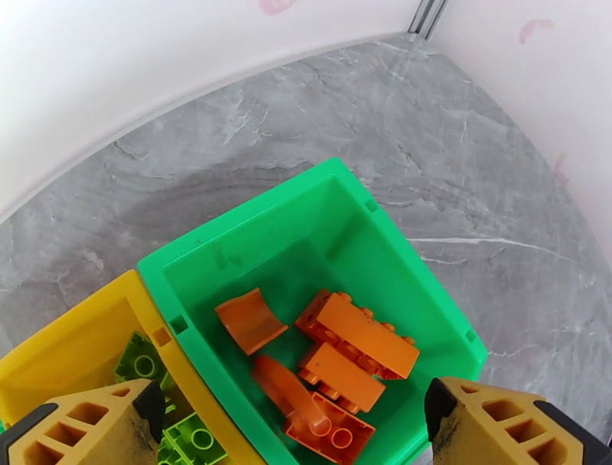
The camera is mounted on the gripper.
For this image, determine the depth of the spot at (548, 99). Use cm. 33.3 cm
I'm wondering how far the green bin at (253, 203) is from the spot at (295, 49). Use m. 0.281 m
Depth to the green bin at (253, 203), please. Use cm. 15.5 cm
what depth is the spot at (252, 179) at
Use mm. 252 mm
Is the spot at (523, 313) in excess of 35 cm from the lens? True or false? False
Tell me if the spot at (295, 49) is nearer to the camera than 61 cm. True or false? True
